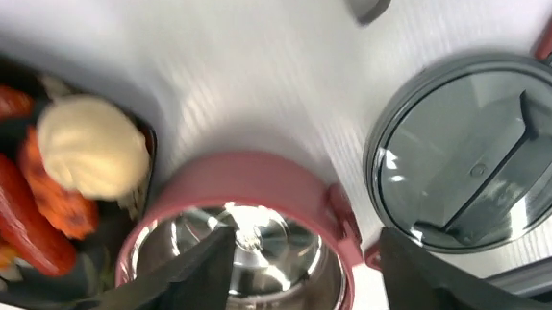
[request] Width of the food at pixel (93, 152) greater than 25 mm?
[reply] yes
